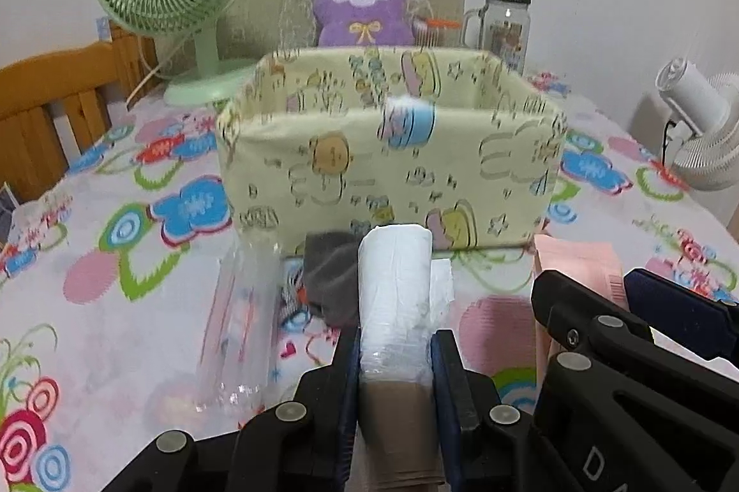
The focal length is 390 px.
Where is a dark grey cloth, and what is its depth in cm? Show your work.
Location: (330, 253)
Opposite edges: (330, 325), (332, 231)
Size in pixels = sqrt((332 - 330)^2 + (325 - 231)^2) = 94 px
Actual size: about 5.2 cm
Distance = focal length * actual size / size in pixels = 390 * 5.2 / 94 = 21.6 cm
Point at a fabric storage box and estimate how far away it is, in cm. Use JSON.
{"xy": [333, 137], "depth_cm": 18.8}
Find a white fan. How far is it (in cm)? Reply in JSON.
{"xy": [724, 132], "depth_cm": 54.3}
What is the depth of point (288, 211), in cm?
21.5
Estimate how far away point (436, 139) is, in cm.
19.8
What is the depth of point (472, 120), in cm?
19.3
